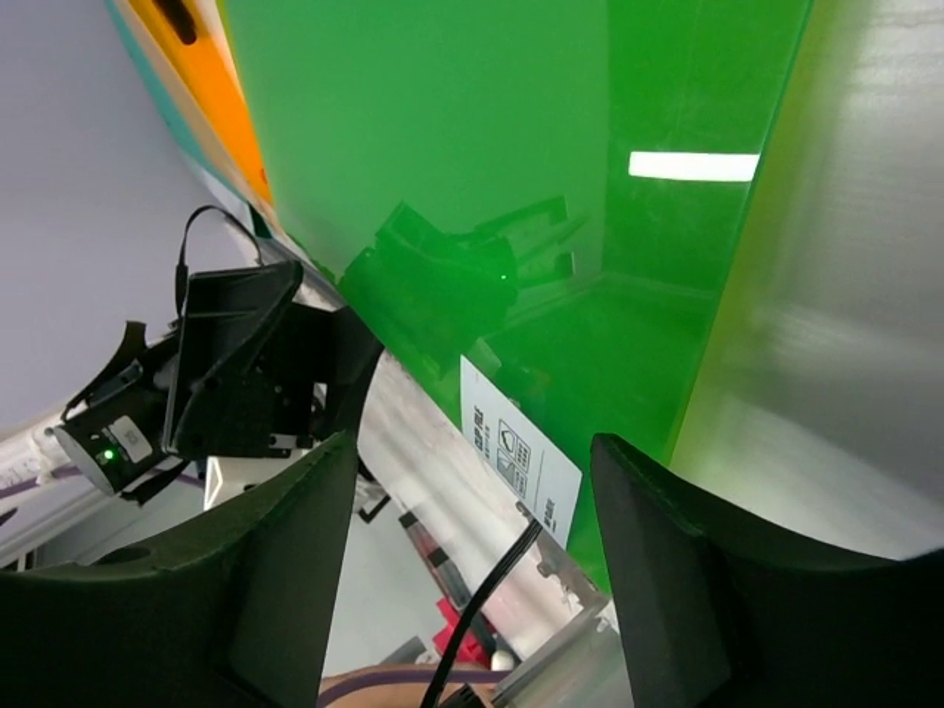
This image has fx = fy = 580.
Q1. How far apart are the jaw tips and the green folder at x=519, y=177 (m)?
A1. 0.073

